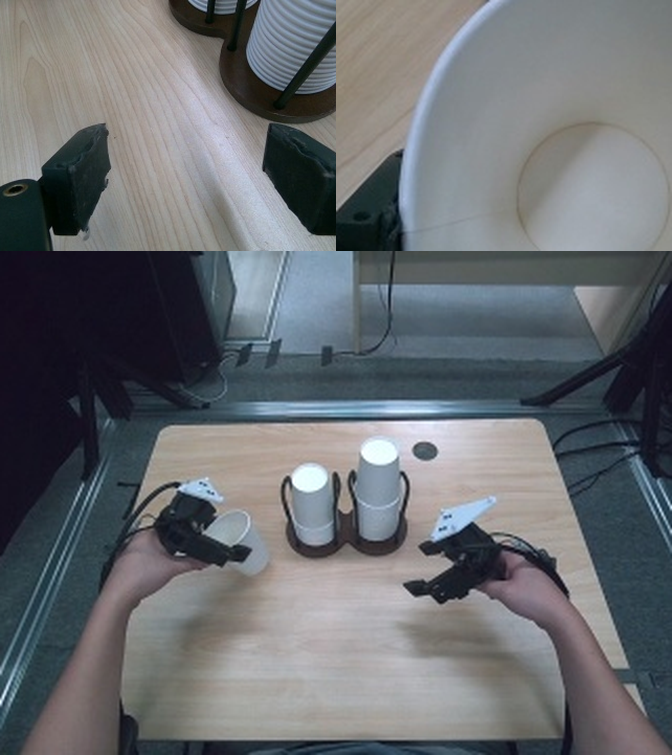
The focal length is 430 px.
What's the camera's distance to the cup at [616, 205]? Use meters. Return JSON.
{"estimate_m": 0.124}
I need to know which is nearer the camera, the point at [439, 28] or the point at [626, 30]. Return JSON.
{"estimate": "point at [626, 30]"}
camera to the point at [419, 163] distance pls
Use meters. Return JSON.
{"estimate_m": 0.075}
